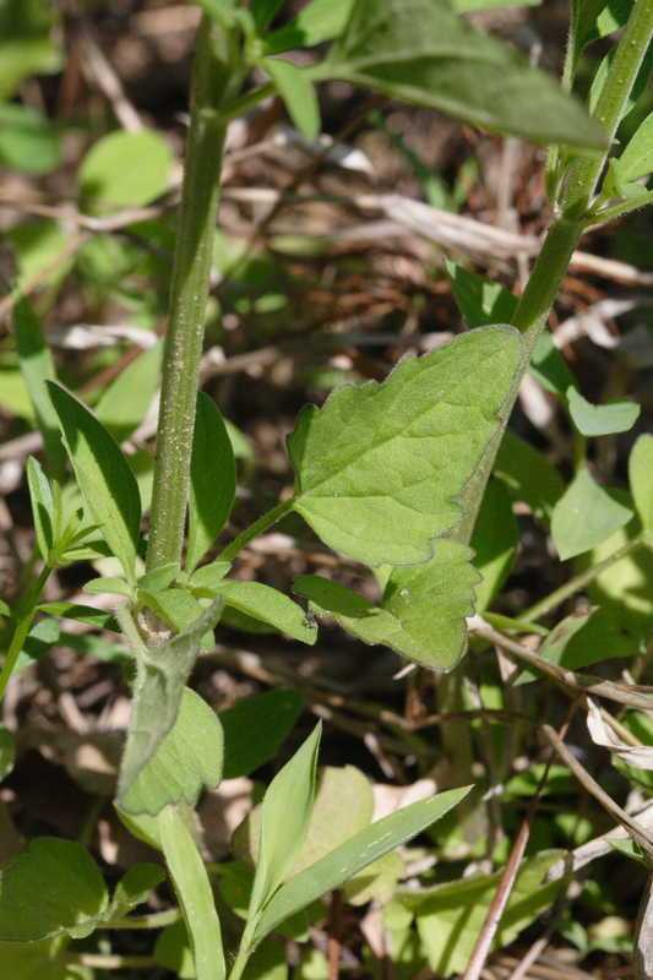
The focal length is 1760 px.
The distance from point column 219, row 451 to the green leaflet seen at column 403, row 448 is 3.9cm.
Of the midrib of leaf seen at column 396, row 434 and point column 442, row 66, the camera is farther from the midrib of leaf seen at column 396, row 434.
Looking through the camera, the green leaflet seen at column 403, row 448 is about 31.1cm away.
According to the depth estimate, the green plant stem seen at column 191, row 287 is 29.1cm from the camera.
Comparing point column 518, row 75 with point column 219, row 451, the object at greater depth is point column 219, row 451.
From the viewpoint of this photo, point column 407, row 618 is 31.9cm away.
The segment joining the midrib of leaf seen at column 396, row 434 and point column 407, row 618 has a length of 3.4cm.
